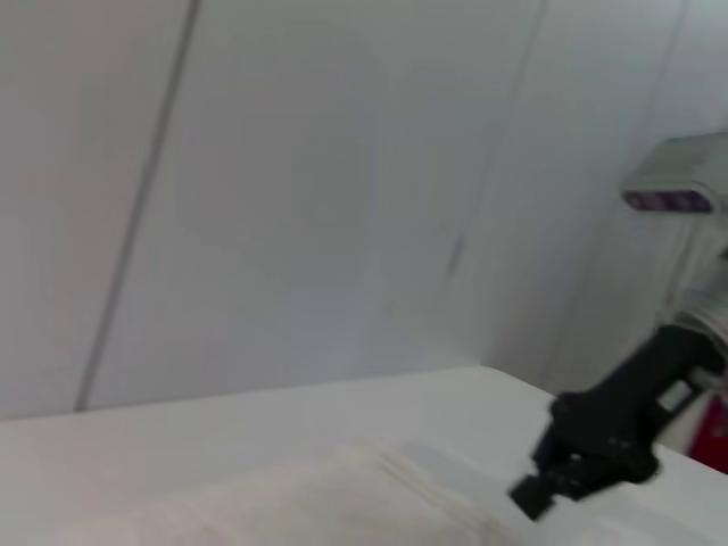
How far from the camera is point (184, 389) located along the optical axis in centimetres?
55.6

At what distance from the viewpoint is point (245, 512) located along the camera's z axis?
41.2cm

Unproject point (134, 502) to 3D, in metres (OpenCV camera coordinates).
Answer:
(-0.124, 0.127, 0.392)

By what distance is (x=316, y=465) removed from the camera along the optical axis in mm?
493

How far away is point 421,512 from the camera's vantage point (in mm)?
470

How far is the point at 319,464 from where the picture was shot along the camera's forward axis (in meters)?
0.495

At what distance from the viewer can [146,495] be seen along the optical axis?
15.81 inches

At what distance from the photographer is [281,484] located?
0.455 m

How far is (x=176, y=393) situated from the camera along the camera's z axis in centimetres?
55.1

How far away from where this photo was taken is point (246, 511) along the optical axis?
1.356 ft

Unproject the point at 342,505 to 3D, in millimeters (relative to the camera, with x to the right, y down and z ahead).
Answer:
(-9, 148, 449)
